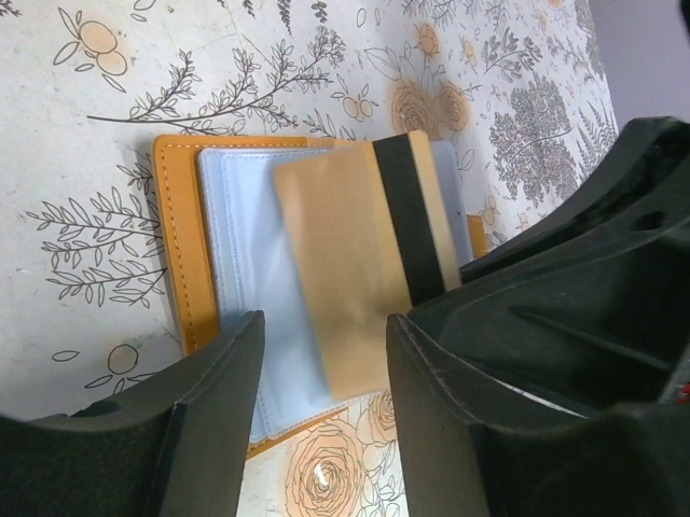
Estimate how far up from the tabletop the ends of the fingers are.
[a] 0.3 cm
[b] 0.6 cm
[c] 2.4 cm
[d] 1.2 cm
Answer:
[c] 2.4 cm
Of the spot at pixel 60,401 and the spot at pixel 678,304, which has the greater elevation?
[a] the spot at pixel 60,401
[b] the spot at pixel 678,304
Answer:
[b] the spot at pixel 678,304
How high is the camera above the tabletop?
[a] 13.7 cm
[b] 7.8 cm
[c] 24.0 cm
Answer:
[a] 13.7 cm
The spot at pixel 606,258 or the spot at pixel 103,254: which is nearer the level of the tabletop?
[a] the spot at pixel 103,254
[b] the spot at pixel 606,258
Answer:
[a] the spot at pixel 103,254
